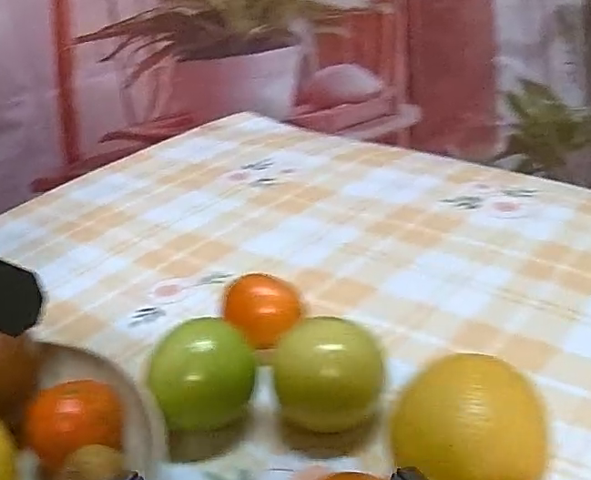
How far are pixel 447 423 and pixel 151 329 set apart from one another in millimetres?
198

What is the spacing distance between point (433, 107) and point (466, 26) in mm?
111

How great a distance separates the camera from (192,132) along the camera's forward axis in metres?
0.69

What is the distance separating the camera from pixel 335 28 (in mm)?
753

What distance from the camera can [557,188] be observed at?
1.554ft

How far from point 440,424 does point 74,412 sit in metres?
0.13

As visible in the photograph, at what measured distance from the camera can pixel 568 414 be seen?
0.847ft

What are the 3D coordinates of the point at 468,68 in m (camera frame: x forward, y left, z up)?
(0.818, -0.216, 0.218)

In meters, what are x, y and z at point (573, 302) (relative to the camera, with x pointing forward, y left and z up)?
(0.332, -0.144, -0.030)

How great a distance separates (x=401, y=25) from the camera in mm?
773

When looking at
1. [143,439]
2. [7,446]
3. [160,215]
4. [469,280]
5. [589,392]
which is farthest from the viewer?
[160,215]

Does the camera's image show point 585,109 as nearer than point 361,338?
No

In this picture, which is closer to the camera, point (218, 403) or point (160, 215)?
point (218, 403)

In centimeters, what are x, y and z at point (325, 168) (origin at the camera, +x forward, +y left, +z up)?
(54.3, -2.4, 5.7)

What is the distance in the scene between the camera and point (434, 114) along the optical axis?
0.83 metres

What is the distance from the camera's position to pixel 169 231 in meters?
0.46

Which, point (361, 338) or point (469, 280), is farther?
point (469, 280)

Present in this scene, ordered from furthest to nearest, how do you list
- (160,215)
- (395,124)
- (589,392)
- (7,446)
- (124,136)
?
(395,124), (124,136), (160,215), (589,392), (7,446)

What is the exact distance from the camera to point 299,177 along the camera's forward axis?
532 millimetres

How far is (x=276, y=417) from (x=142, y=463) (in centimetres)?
6.5

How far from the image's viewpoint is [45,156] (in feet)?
2.38

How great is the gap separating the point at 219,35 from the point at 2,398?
554mm

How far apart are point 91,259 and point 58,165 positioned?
0.34 metres
